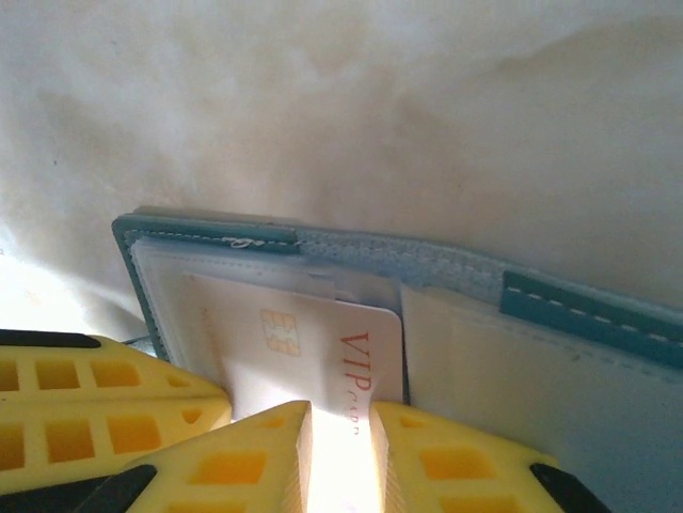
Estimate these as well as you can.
(1) How far away from the viewer does the point at column 76, row 457 sit?
A) 6.8 in
B) 3.1 in
C) 4.6 in
Solution: B)
(2) Give me the range from the camera to the point at column 597, row 297.
A) 2.5 in
B) 5.0 in
C) 19.9 in
D) 9.9 in
Solution: A)
(3) From where this photo was taken, how far away is the point at column 378, row 260?
A) 3.1 in
B) 4.5 in
Solution: A)
(4) Report the depth value at the point at column 466, row 346.
A) 2.0 in
B) 1.3 in
C) 2.9 in
Solution: C)
(5) How far is the point at column 398, row 31 from me, looking through this camera?
A) 2.4 in
B) 1.7 in
C) 3.4 in
Solution: A)
(6) Tell me how far into the scene the point at column 410, row 155 sits, measured from the camera.
A) 3.9 in
B) 5.6 in
C) 2.7 in
Solution: C)
(7) Estimate how far the point at column 619, row 347 lies from the point at column 76, row 457 in the physical scene.
A) 3.8 in
B) 11.9 in
C) 6.7 in
Solution: A)
(8) Say how far the point at column 466, row 346 is from the point at column 378, row 260.
A) 0.9 in
B) 1.6 in
Solution: A)
